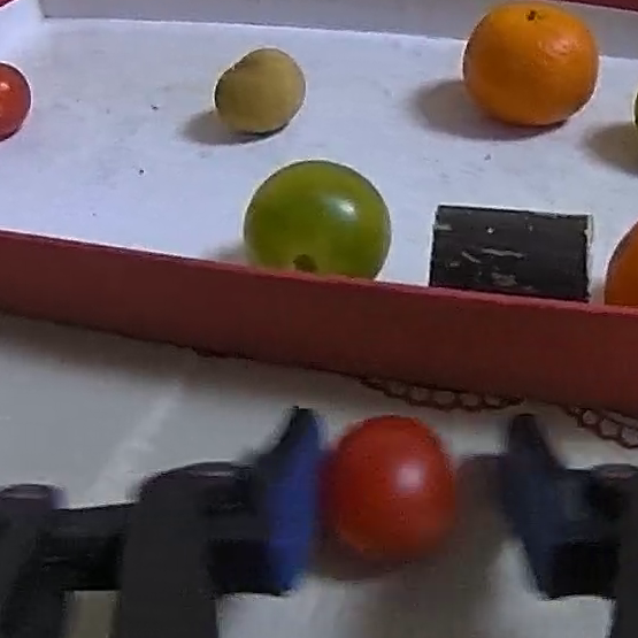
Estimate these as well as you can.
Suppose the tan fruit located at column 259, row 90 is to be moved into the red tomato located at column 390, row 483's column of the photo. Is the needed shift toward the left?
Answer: No.
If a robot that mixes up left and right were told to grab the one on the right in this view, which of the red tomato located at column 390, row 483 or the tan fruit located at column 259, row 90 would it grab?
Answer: The tan fruit.
